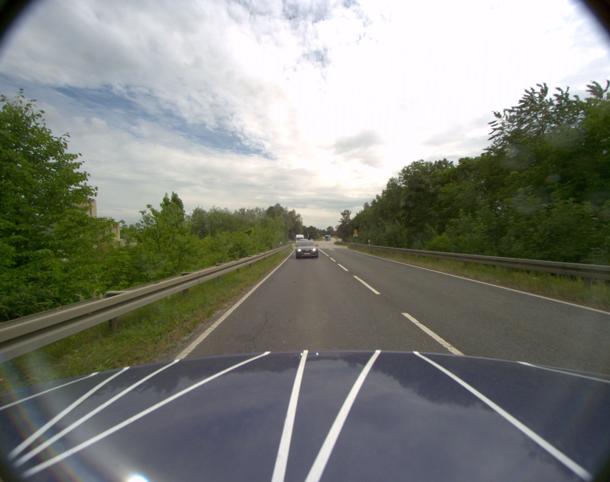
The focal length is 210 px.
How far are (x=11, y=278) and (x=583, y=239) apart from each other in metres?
16.3

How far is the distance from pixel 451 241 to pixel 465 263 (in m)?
4.77

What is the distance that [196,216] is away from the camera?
24320 mm

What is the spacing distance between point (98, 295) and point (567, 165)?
18.6 metres

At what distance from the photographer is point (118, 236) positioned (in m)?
6.85

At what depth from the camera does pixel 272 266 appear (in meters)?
12.6

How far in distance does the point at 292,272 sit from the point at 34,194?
28.5 feet

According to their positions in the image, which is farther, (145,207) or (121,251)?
(145,207)

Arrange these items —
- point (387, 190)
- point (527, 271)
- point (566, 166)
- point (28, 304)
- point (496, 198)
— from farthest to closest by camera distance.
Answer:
1. point (387, 190)
2. point (496, 198)
3. point (566, 166)
4. point (527, 271)
5. point (28, 304)

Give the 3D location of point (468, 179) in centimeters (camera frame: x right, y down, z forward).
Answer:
(1419, -560, 1873)

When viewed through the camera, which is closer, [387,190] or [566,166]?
[566,166]

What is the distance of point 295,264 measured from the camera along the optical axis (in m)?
14.5

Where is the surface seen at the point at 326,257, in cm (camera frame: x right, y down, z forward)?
(175, 122, 1868)

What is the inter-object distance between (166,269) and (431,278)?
943 centimetres

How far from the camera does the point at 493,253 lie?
9.78 metres

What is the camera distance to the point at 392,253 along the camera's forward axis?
17086 millimetres

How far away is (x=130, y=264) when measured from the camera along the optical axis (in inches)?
268

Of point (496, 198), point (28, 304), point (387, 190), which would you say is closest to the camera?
point (28, 304)

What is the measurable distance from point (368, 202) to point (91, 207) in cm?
6761

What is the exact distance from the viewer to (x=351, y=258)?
678 inches

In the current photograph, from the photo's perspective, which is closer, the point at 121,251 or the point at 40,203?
the point at 40,203

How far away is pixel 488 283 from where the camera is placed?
6.98 metres

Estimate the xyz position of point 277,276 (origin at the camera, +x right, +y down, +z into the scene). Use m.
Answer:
(-1.30, 1.52, 9.75)
